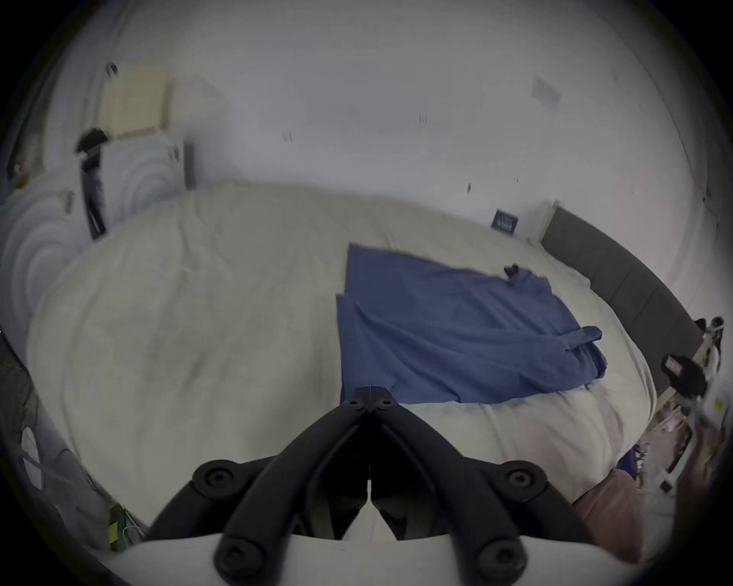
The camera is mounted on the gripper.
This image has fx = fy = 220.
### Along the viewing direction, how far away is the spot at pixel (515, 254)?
73.8 centimetres

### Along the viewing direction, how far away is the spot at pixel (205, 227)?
46.1 centimetres

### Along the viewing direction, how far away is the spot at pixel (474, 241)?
72.4 centimetres

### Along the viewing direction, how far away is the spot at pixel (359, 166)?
97.2 centimetres

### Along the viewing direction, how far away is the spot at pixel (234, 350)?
23.5 centimetres

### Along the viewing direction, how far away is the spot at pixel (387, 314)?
33.1 centimetres

